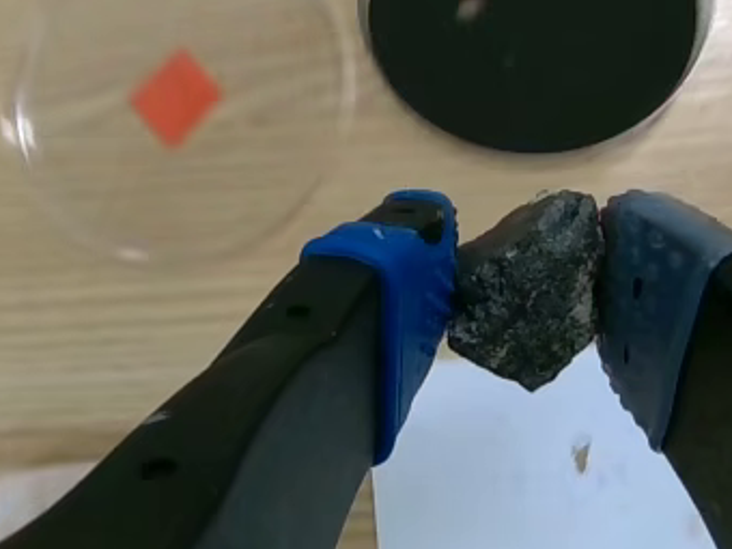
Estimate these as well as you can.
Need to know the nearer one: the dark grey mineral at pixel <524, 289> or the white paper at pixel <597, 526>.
dark grey mineral

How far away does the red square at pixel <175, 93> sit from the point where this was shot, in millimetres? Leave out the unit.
217

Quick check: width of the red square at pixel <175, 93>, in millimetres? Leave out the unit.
20

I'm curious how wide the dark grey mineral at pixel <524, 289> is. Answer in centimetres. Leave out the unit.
2.3

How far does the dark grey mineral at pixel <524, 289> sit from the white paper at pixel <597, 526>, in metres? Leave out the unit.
0.087

